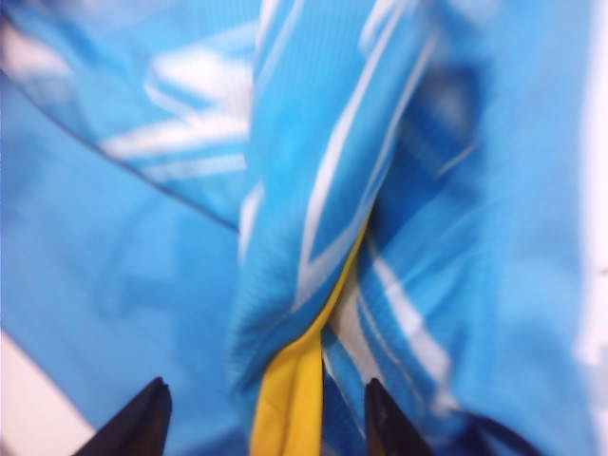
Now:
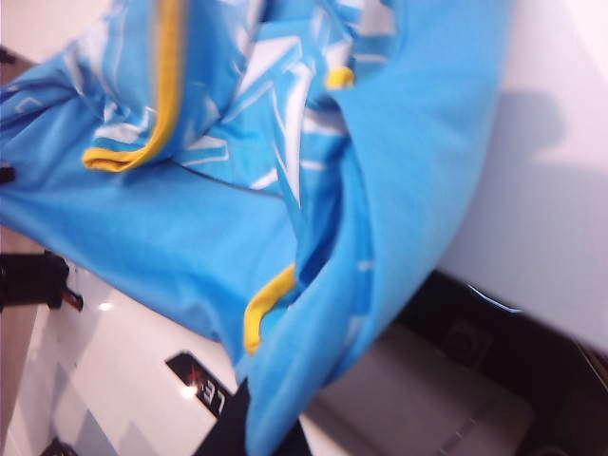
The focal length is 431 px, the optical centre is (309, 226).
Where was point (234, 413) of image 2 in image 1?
on the gripper
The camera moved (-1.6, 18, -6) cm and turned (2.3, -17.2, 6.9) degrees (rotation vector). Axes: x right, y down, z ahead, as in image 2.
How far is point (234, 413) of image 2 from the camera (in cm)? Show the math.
Same point in image 1: it moves with the camera, so can't triangulate
Depth by eye ≈ 8.3 cm
